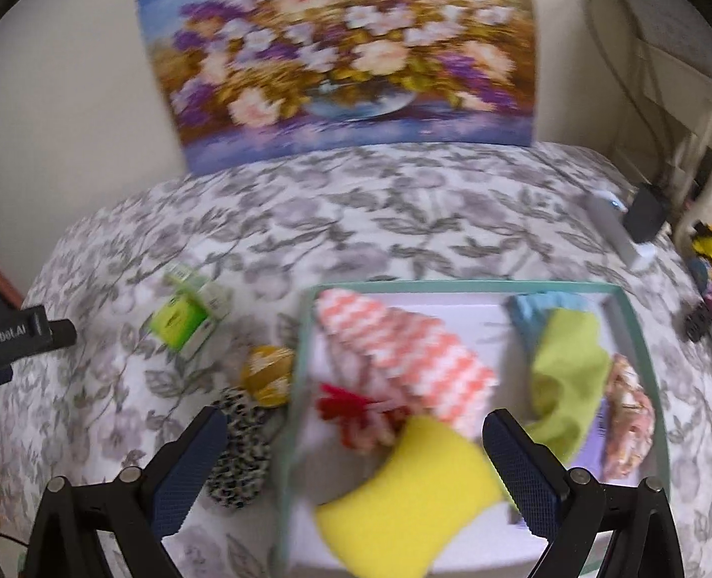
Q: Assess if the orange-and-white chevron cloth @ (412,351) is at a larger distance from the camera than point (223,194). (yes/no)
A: no
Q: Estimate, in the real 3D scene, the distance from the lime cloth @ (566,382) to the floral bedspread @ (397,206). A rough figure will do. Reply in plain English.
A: Roughly 10in.
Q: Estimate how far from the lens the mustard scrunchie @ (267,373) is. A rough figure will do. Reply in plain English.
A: 9in from the camera.
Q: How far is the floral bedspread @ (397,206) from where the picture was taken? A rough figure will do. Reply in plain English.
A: The camera is 14in from the floral bedspread @ (397,206).
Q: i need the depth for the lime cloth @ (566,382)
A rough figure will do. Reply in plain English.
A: The lime cloth @ (566,382) sits about 6in away.
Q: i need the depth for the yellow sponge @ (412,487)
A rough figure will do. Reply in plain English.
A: It's 5in away.
